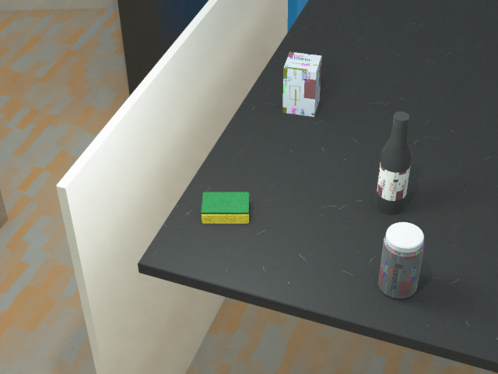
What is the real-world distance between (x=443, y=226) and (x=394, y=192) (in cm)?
12.5

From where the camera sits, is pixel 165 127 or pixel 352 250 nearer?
pixel 352 250

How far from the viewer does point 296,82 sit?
1961mm

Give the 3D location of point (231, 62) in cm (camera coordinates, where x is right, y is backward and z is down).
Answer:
(-4.7, -231.1, -33.7)

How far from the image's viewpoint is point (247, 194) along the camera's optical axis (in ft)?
5.780

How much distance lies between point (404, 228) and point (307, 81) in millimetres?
546

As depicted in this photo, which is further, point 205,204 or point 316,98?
point 316,98

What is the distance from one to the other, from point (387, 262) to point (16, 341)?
152.1 centimetres

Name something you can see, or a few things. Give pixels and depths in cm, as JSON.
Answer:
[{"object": "box", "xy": [301, 84], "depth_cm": 196.2}, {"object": "sponge", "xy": [225, 208], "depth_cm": 173.1}]

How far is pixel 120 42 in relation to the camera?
3963 mm

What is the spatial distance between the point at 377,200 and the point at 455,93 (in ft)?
1.544

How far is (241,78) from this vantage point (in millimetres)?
2424

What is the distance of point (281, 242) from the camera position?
170.1cm

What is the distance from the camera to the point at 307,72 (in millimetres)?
1935

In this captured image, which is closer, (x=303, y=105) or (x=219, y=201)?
(x=219, y=201)

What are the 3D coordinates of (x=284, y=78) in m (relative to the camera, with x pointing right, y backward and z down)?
(0.082, -1.962, -0.250)

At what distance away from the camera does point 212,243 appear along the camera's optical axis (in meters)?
1.702

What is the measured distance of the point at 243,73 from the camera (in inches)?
95.86
